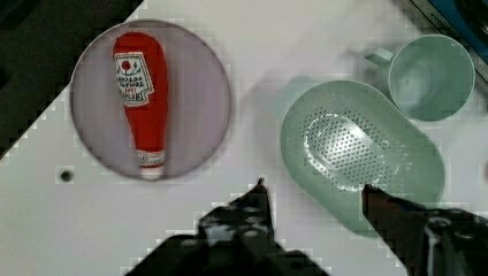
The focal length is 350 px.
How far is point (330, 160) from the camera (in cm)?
55.8
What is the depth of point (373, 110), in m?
0.526
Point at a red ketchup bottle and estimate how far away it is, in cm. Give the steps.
Position in the image: (139, 61)
Edges: (124, 108), (166, 101)
Apparent size = √((166 - 124)² + (108 - 101)²) = 43 px
Physical size ≈ 5.9 cm
Distance = focal length · physical size / apparent size = 350 · 5.9 / 43 = 48.0 cm
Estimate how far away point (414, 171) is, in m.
0.532
